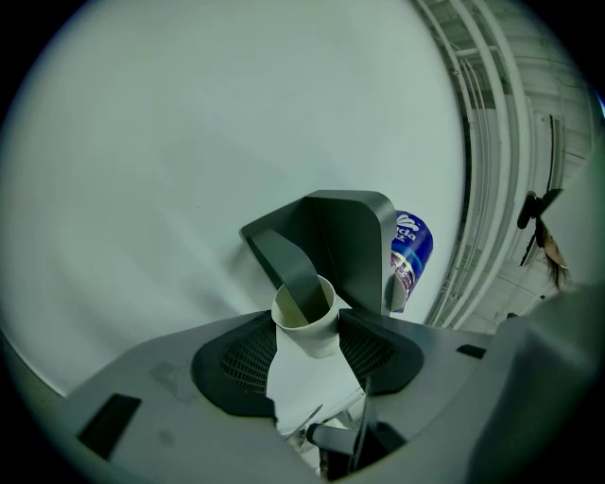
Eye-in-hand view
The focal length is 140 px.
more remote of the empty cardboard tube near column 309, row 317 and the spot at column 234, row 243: the spot at column 234, row 243
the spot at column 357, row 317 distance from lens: 3 inches
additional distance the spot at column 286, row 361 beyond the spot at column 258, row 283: 3 inches
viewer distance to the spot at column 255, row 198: 5 inches
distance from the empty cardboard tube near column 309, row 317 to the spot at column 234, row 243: 4 inches
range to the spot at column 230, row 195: 5 inches
